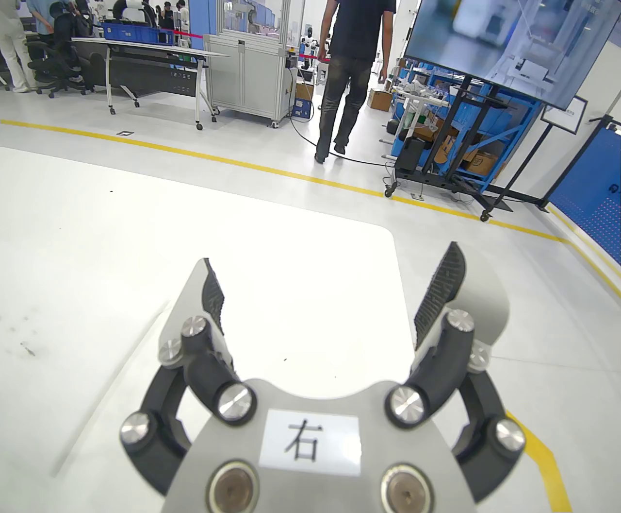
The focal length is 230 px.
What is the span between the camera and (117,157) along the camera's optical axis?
186.3cm

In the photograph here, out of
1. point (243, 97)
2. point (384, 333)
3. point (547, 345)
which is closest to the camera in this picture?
point (384, 333)

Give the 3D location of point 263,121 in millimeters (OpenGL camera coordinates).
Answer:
(-742, 1723, -3182)

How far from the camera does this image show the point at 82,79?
2.907 metres

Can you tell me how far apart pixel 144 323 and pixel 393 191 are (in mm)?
2109

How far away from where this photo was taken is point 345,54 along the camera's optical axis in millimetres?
1917

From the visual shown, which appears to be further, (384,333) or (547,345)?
(547,345)

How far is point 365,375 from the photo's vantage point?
28.6 cm

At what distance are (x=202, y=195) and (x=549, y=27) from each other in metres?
2.464

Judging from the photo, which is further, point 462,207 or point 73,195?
point 462,207

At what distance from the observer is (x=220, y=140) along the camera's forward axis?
2.439 metres

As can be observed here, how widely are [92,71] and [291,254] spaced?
459.6 cm

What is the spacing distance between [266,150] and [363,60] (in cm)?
121.9

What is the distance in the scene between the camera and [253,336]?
0.293 m

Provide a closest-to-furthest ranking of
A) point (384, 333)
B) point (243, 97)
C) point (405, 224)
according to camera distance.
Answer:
1. point (384, 333)
2. point (405, 224)
3. point (243, 97)

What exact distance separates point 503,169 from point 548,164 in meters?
0.489

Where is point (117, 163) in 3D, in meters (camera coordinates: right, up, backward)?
(-1.658, 0.665, -1.789)

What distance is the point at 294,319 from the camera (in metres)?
0.321

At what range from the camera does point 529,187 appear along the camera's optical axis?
2.618 m

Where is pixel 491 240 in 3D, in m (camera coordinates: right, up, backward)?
(1.474, 0.031, -1.910)

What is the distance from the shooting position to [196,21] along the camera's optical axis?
480.2 centimetres

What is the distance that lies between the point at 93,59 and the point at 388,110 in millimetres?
5406

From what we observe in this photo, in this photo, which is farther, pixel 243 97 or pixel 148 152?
pixel 243 97
